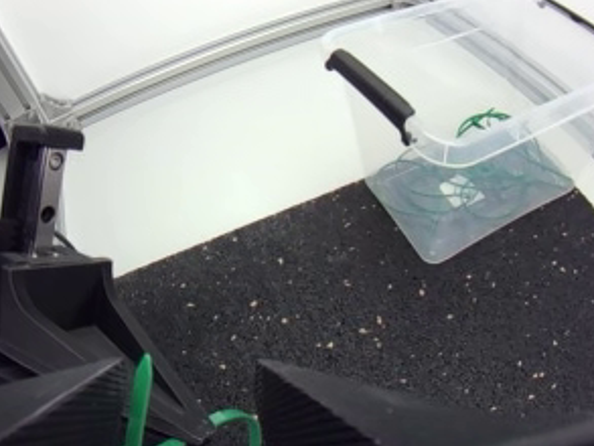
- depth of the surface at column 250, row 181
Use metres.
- around 0.554 metres
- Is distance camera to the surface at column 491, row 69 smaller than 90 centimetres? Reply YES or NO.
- YES
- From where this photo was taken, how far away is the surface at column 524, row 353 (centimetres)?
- around 37.0 centimetres
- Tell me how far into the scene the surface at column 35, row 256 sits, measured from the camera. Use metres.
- around 0.144 metres
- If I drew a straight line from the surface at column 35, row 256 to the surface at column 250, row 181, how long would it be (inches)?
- around 16.4 inches
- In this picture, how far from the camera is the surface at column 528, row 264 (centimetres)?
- around 42.8 centimetres
